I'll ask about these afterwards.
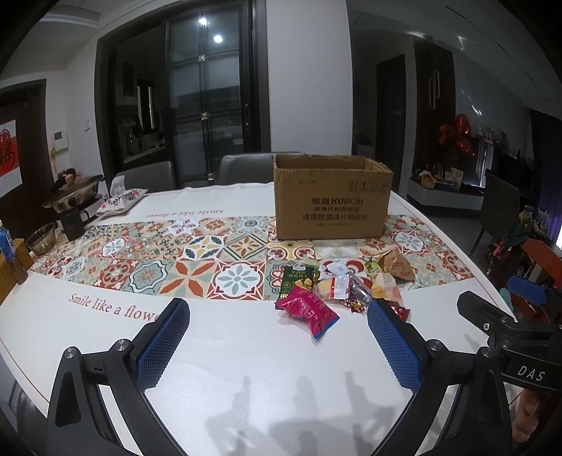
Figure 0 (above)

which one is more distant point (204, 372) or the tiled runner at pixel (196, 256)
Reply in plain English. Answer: My answer is the tiled runner at pixel (196, 256).
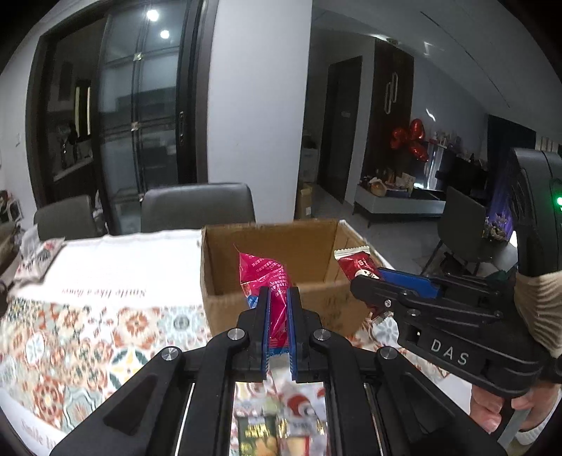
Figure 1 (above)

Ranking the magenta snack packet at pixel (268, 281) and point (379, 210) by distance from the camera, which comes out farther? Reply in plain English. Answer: Point (379, 210) is the farther one.
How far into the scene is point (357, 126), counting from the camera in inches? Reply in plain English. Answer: 90.7 inches from the camera.
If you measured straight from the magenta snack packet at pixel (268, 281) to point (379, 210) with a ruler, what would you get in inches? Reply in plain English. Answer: It comes to 94.9 inches.
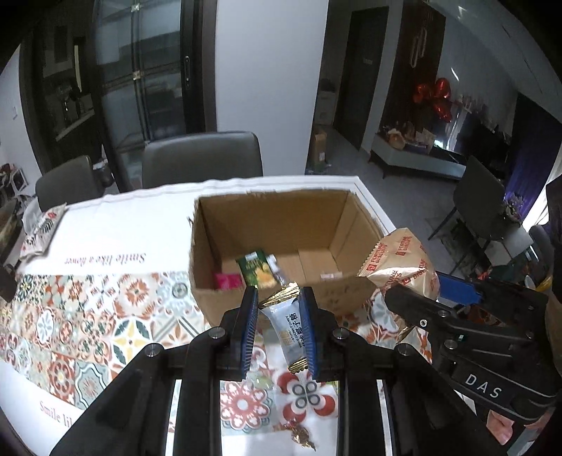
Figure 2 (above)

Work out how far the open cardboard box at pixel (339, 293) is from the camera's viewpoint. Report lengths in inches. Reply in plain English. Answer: Looks like 9.6 inches.
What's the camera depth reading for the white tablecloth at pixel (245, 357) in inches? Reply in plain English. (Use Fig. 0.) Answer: Roughly 9.0 inches.
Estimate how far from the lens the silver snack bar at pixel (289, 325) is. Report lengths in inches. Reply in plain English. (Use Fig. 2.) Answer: Approximately 4.7 inches.
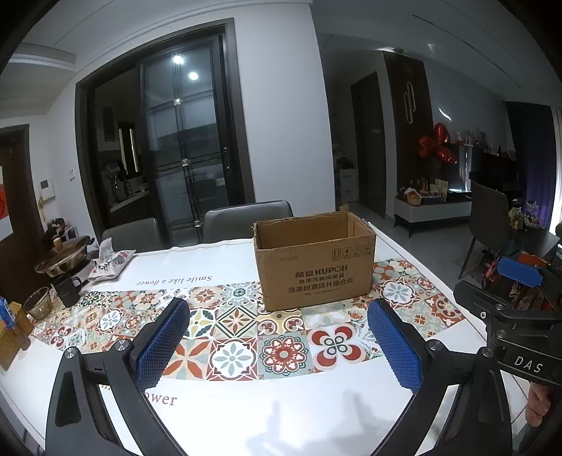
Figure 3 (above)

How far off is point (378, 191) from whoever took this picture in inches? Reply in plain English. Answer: Approximately 115.5 inches.
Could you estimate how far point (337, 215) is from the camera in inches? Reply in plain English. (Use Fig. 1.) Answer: Somewhere near 100.2 inches.
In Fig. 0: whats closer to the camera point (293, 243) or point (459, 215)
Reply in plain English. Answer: Point (293, 243), by the look of it.
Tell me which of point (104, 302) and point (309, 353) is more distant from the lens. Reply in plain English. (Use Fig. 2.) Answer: It's point (104, 302).
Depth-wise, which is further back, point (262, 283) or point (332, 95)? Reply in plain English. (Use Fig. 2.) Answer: It would be point (332, 95).
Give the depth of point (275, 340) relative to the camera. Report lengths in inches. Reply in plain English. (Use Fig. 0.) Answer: Roughly 9.8 inches from the viewpoint.
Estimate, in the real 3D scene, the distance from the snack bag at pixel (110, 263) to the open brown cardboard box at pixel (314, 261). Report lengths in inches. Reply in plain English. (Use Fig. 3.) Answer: Roughly 28.0 inches in a straight line.
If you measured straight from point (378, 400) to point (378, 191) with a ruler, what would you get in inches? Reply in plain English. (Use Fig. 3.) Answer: About 124.6 inches, straight-line.
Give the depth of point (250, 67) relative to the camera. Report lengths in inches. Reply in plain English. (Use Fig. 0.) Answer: The camera is 46.6 inches from point (250, 67).
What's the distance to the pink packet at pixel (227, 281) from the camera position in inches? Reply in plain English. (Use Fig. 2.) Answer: 12.3 inches from the camera.
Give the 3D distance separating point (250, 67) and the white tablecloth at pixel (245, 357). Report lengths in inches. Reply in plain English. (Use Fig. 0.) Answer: They're about 66.4 inches apart.
